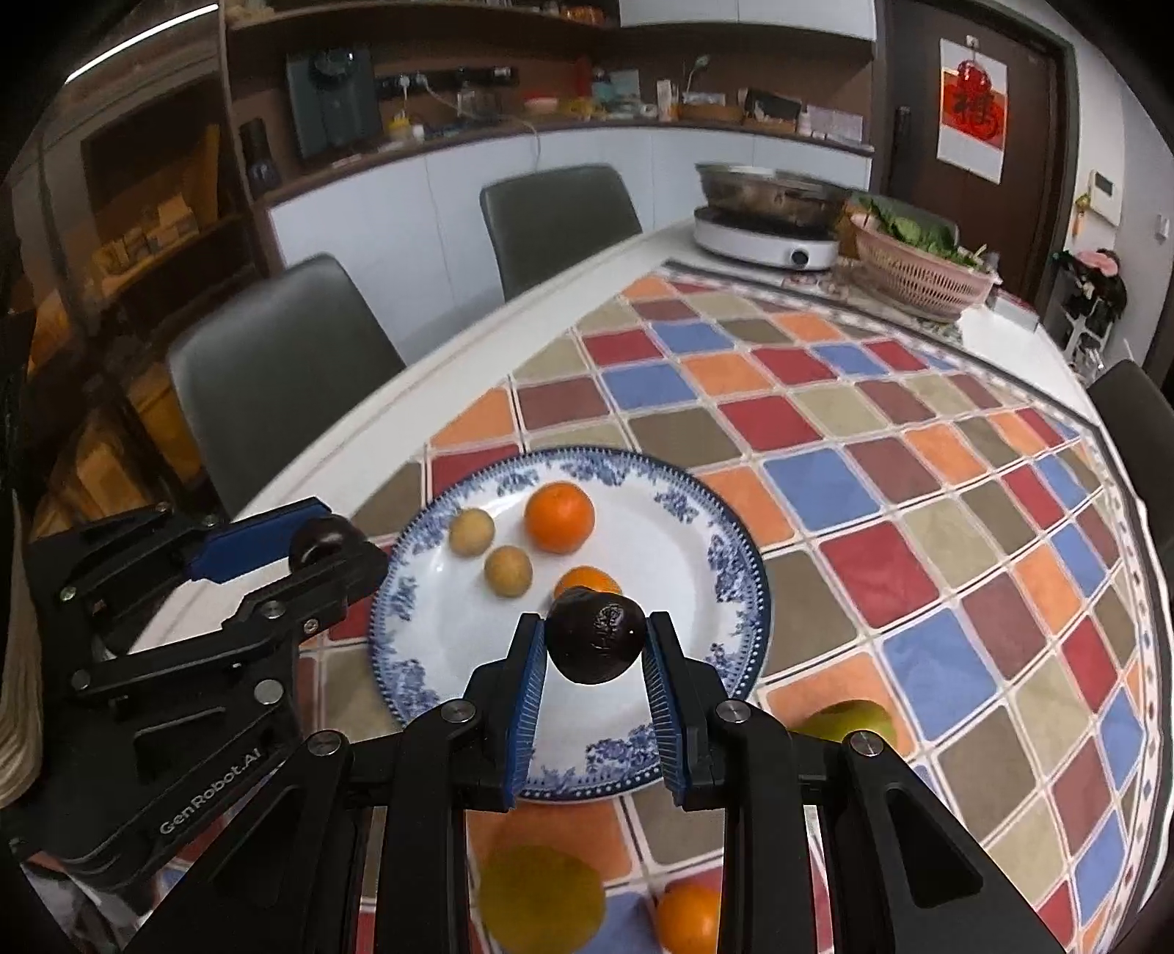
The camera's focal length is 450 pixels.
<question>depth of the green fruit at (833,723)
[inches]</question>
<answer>I'd say 6 in.</answer>
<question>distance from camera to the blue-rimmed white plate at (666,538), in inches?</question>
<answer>Looks like 10 in.</answer>
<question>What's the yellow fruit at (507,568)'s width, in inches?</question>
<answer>Just about 1 in.</answer>
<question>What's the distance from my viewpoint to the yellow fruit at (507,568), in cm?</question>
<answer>Its depth is about 23 cm.</answer>
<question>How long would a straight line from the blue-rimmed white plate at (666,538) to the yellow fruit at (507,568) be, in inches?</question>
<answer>Roughly 4 in.</answer>
